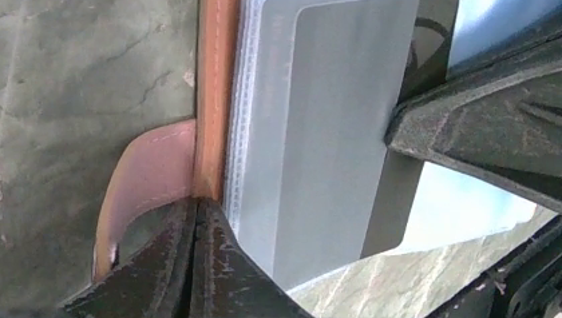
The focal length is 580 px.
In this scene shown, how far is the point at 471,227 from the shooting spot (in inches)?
9.05

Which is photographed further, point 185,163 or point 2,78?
point 185,163

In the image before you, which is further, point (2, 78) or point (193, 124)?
point (193, 124)

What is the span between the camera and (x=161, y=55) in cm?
12.6

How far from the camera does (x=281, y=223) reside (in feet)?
0.527

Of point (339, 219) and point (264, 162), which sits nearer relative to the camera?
point (264, 162)

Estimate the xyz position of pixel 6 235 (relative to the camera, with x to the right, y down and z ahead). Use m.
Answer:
(-0.059, 0.016, 0.118)

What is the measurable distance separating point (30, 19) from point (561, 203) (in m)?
0.149

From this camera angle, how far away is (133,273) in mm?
92

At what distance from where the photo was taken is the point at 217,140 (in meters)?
0.141

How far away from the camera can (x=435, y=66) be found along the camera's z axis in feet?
0.559

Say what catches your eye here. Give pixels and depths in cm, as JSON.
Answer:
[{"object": "pale grey credit card", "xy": [343, 131], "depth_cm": 16.0}, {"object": "brown strap", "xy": [137, 193], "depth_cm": 13.6}]

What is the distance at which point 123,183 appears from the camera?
5.21 inches

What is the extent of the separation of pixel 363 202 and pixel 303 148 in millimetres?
36

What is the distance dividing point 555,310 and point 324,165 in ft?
0.960

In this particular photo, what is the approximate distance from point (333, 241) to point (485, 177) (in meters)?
0.047

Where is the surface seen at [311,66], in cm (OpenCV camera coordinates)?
(0.7, -2.3, 14.2)

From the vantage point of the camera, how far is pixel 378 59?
0.155 metres
